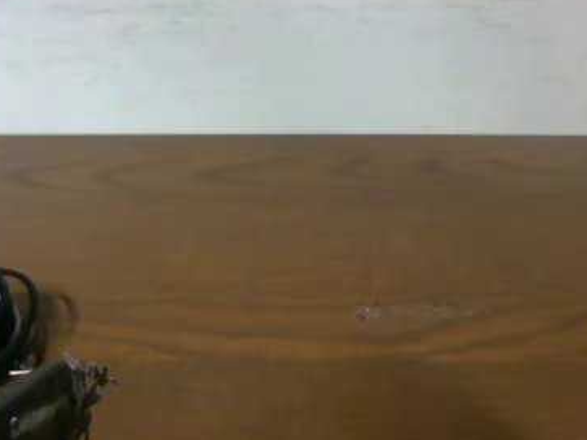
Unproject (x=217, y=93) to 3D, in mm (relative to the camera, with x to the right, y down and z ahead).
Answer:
(-84, -143, 601)

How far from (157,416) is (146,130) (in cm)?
41.1

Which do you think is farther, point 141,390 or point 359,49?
point 359,49

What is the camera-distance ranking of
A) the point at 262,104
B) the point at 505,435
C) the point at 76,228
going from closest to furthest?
the point at 505,435 → the point at 76,228 → the point at 262,104

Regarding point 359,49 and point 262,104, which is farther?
point 262,104

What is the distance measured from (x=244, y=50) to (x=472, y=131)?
0.275 metres

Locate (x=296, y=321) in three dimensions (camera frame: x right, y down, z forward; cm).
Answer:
(0.3, 6.7, 35.2)

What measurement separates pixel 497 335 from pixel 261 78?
38.5 cm

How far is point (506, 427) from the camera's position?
0.272 meters

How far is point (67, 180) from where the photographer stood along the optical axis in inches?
21.37

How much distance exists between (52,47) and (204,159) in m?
0.207

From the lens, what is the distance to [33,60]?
59.9 cm

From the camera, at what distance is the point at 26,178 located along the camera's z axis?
550 millimetres

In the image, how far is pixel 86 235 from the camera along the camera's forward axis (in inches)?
17.96

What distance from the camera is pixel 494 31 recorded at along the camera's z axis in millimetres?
540

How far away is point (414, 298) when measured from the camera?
0.365m

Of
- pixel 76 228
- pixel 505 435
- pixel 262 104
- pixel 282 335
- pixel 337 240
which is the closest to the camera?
pixel 505 435

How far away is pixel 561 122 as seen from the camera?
58.4 centimetres

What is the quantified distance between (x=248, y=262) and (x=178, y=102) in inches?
10.91

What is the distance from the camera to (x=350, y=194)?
1.620ft

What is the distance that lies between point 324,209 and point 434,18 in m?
0.243

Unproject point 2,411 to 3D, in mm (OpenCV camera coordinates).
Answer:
(-41, 27, 78)

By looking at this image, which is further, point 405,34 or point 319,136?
point 319,136
